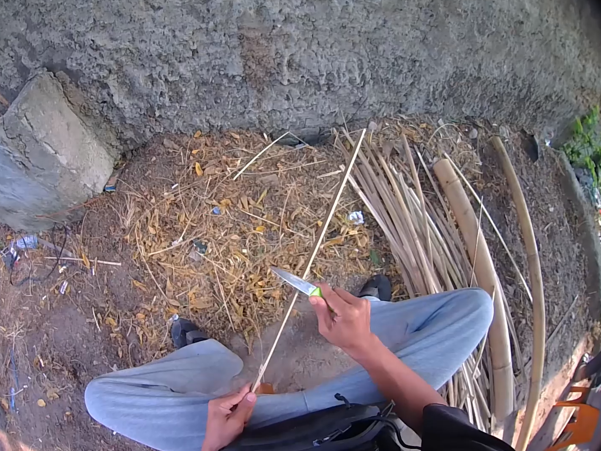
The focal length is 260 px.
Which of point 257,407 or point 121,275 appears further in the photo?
point 121,275

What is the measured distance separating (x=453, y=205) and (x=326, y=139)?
0.600 meters

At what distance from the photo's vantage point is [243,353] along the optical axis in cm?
74.5

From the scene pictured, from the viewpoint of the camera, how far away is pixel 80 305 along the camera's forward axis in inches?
26.76

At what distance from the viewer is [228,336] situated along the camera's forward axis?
0.760 m

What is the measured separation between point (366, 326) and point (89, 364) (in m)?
0.994

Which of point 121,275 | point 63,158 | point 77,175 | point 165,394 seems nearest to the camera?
point 165,394

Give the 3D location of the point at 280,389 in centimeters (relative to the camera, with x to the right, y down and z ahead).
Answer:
(-4.5, 51.0, 69.6)

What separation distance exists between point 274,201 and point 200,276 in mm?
359

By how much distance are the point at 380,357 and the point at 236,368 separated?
1.547ft

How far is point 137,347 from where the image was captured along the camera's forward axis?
0.701 metres

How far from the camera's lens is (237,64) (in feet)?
2.286

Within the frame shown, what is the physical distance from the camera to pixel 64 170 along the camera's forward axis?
1.871 ft

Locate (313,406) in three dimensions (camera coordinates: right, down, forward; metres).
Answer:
(0.037, 0.330, 0.397)

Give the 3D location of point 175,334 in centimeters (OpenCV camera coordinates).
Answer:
(-39.6, 35.9, 72.3)

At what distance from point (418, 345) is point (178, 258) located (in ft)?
2.483

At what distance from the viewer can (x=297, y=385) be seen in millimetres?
704

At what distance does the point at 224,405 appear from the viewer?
0.332 m

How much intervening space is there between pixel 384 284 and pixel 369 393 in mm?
458

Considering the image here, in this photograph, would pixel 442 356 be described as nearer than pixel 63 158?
Yes

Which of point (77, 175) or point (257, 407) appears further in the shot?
point (77, 175)

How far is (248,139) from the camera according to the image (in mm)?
973

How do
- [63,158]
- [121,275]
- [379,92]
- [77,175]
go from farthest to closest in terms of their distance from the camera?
1. [379,92]
2. [121,275]
3. [77,175]
4. [63,158]
